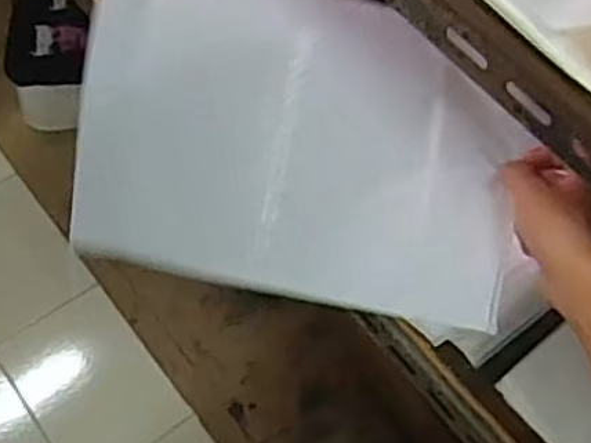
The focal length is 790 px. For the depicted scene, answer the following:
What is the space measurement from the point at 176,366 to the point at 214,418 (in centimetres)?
11.2

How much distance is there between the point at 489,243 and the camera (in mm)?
546

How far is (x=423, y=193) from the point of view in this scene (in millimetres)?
574

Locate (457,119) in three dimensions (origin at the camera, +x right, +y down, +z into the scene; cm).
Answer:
(12.0, -7.5, 58.3)

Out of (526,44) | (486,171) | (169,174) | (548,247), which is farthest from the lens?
(169,174)

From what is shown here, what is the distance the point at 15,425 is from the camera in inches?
52.63

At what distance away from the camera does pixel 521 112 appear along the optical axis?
454 mm

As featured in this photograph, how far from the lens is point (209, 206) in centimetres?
61.6

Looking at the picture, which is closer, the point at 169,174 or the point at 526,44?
the point at 526,44

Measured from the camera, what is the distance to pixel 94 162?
0.638 metres

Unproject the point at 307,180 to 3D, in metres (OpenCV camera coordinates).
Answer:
(0.009, -0.031, 0.600)

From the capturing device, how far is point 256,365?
1372 millimetres

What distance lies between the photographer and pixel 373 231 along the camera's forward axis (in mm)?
582

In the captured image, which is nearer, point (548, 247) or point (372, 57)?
point (548, 247)

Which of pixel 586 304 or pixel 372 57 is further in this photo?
pixel 372 57

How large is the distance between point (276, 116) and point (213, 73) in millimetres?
61

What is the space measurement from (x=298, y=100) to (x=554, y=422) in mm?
323

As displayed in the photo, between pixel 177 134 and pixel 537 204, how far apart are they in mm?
280

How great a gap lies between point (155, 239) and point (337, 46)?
20.7cm

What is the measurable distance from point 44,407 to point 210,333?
307 millimetres

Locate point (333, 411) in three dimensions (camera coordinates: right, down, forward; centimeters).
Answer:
(6.3, 31.6, 132.1)

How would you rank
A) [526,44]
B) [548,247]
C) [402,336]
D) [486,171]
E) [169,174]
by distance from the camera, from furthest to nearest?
[402,336] > [169,174] > [486,171] > [548,247] > [526,44]

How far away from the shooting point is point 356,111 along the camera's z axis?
59.8cm
